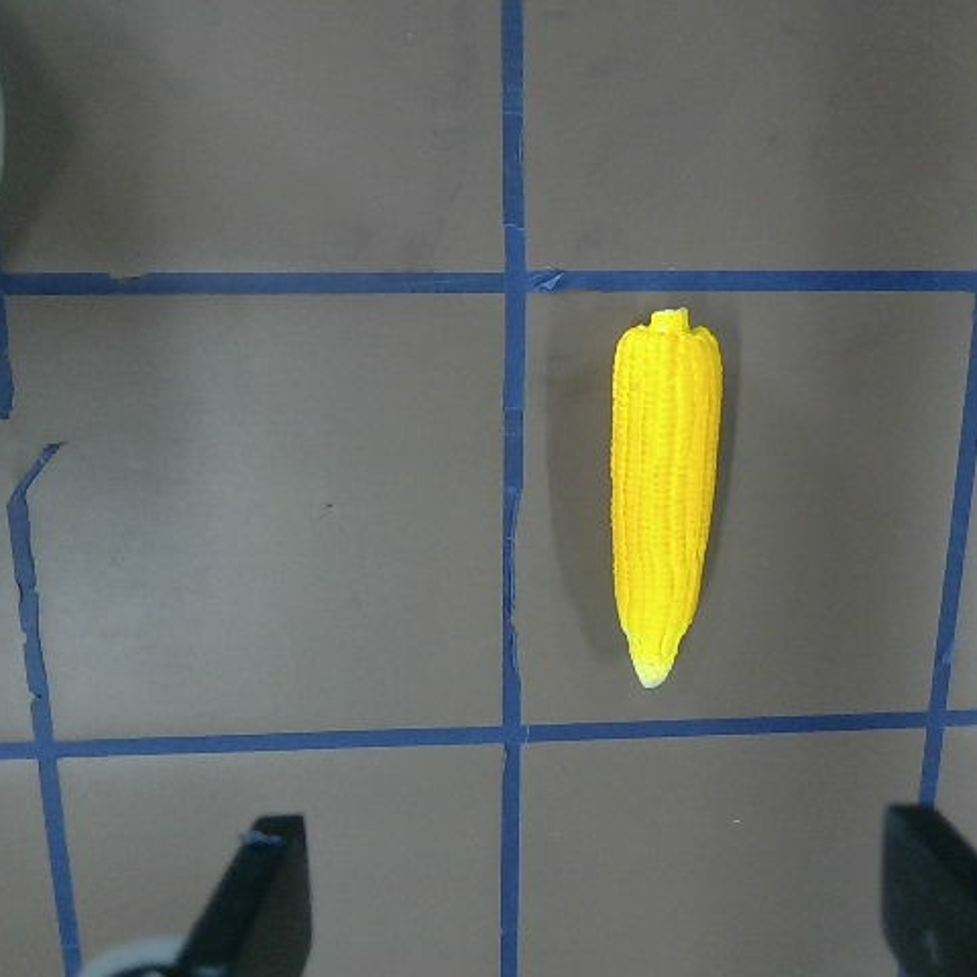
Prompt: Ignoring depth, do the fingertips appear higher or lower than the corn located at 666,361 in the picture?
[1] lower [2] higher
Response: 1

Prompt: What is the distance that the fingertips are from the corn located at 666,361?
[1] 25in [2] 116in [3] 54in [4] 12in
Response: 4

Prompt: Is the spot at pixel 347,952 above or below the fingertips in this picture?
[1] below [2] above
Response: 1

